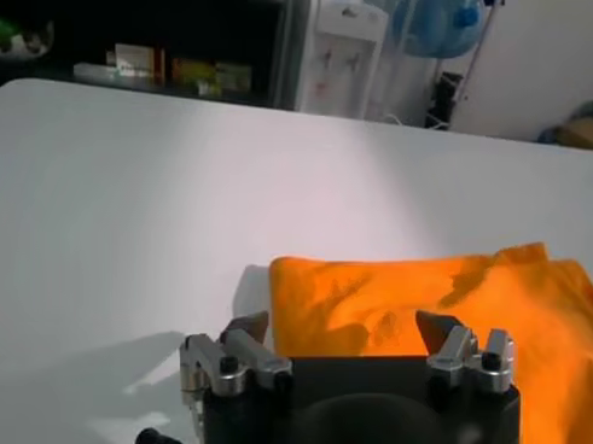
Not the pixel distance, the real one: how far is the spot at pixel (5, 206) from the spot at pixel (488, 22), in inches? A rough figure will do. My estimate is 66 in.
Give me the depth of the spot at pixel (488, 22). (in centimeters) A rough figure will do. Close to 147 cm.
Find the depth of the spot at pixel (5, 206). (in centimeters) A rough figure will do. I'd say 33 cm.
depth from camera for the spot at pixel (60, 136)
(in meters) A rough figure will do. I'd estimate 0.43 m.
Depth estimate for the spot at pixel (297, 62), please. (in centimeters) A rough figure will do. About 148 cm.
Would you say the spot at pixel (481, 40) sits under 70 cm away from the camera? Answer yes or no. No
